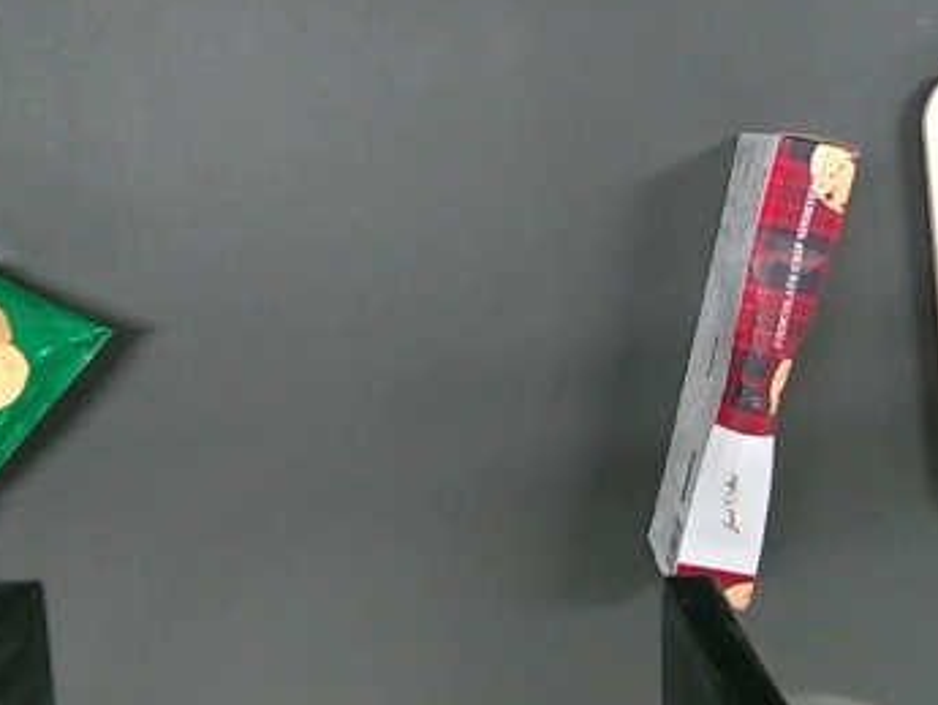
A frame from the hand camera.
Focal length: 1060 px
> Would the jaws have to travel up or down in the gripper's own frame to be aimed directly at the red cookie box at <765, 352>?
down
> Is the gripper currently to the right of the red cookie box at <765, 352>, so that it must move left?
no
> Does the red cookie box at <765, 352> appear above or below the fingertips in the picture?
above
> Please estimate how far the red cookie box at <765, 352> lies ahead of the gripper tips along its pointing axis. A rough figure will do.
33 centimeters
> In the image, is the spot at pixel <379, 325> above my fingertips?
yes
